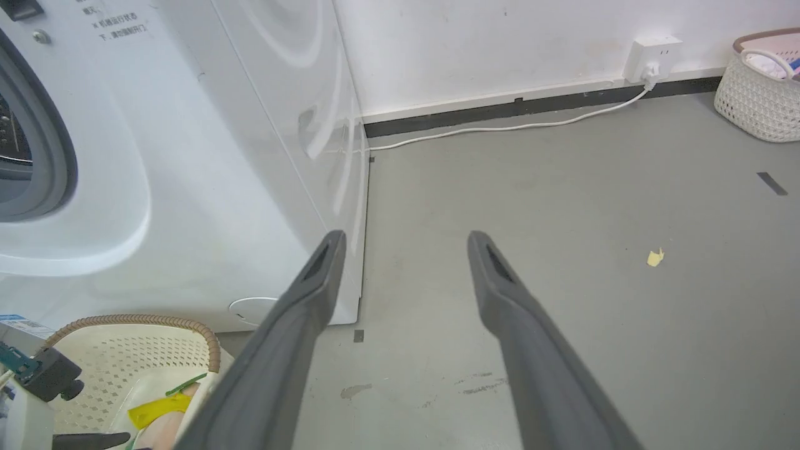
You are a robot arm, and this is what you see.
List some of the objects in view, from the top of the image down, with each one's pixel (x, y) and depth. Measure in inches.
white power cord: [650, 75], 26.8 in
white washing machine: [180, 158], 9.0 in
white plastic basket: [127, 362], 18.7 in
yellow object: [141, 416], 13.2 in

